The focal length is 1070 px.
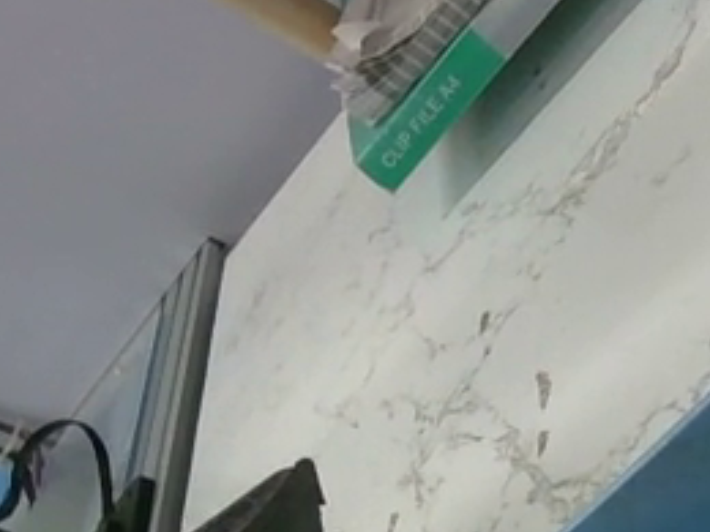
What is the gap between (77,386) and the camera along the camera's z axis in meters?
0.98

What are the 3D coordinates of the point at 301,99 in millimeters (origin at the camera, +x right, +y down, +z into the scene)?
(-34, -114, 767)

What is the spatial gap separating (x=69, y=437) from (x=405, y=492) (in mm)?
620

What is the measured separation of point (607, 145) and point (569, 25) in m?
0.09

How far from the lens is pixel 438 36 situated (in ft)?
1.47

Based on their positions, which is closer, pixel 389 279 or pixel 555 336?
pixel 555 336

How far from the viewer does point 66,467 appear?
0.93m

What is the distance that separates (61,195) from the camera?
0.83m

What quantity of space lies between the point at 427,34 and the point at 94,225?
0.47 meters

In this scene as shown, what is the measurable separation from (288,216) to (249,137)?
0.11 m

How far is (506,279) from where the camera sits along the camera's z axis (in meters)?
0.41

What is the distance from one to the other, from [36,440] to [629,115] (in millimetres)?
738

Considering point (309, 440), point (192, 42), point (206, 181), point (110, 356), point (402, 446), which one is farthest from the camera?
point (110, 356)

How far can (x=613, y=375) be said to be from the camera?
12.84 inches

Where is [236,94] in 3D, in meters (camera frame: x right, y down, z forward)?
(-0.078, -0.117, 0.769)

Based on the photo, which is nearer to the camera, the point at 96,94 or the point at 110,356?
the point at 96,94

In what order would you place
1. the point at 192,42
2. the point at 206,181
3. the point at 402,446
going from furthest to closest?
the point at 206,181, the point at 192,42, the point at 402,446

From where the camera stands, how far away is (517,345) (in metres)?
0.39

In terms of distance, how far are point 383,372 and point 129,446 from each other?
1.143ft

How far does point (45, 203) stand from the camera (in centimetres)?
84.0

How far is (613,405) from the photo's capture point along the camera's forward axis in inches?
12.56

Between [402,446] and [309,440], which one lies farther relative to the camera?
[309,440]

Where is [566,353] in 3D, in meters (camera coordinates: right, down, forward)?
(0.071, 0.029, 0.354)
